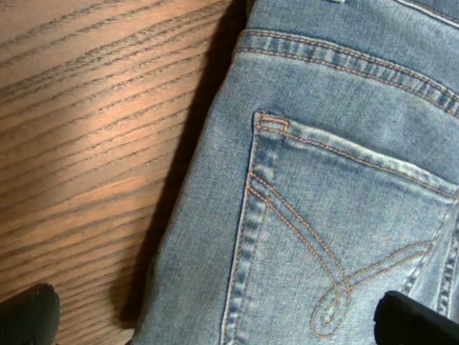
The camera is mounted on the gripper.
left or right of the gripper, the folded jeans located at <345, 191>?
The folded jeans located at <345, 191>? right.
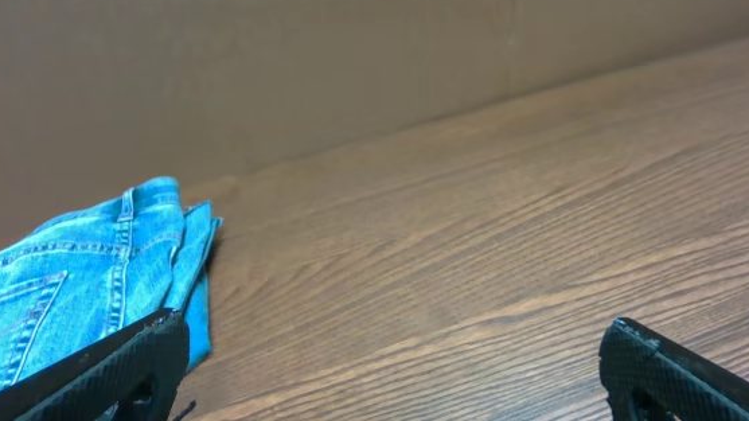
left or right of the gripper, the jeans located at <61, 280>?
The jeans located at <61, 280>? left.
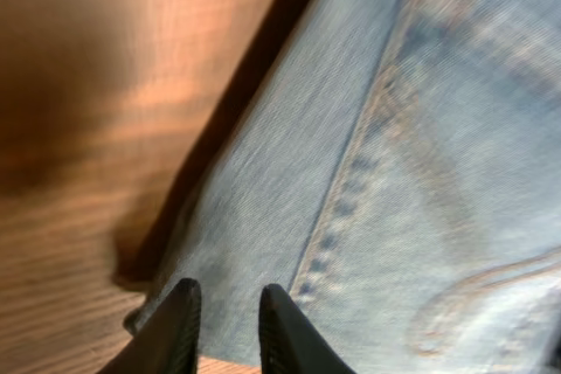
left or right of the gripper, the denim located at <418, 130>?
The denim located at <418, 130>? right.
